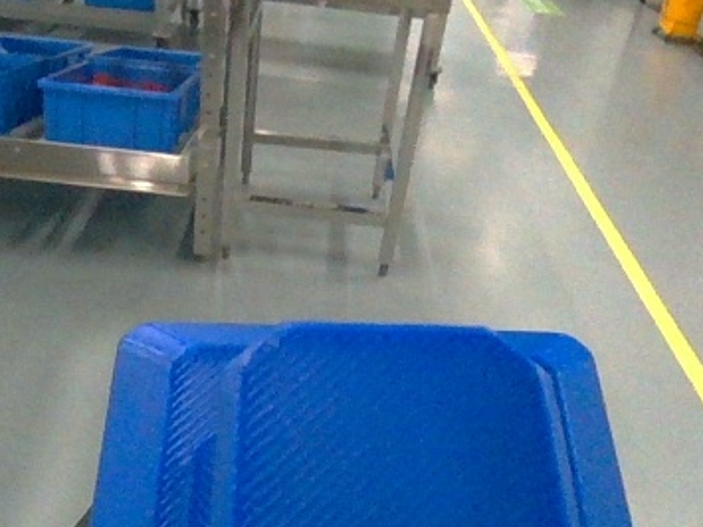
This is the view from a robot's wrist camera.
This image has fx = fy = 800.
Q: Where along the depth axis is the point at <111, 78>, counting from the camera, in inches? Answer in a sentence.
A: The distance from the camera to the point at <111, 78> is 94 in.
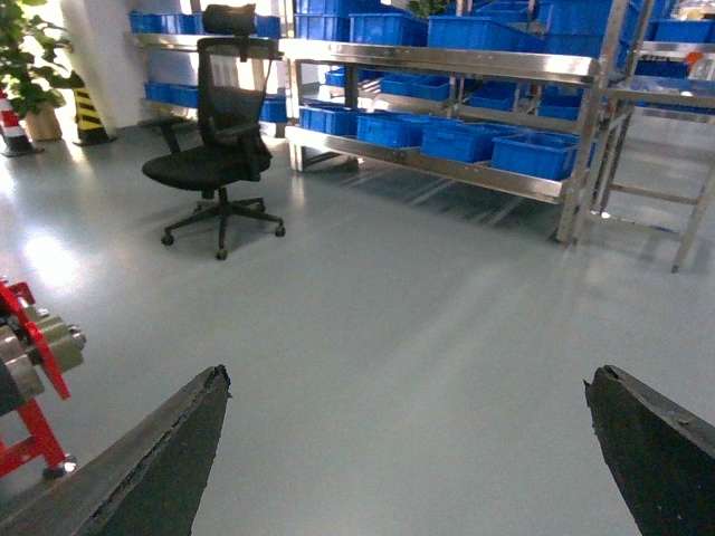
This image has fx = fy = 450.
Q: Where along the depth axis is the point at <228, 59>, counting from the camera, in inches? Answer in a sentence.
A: The distance from the camera to the point at <228, 59> is 90 in.
